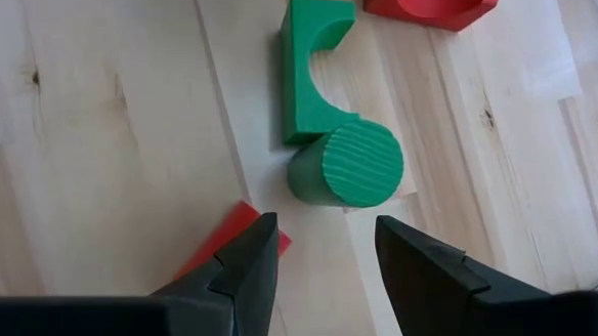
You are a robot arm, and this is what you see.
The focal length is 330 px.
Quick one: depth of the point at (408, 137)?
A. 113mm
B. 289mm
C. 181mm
C. 181mm
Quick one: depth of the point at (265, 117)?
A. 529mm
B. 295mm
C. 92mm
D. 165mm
D. 165mm
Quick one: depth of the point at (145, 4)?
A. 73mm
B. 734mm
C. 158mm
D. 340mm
C. 158mm
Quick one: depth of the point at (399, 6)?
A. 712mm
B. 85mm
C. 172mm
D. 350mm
C. 172mm
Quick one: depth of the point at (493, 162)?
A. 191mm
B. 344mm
A. 191mm
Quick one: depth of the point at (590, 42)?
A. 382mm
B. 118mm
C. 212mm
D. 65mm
C. 212mm
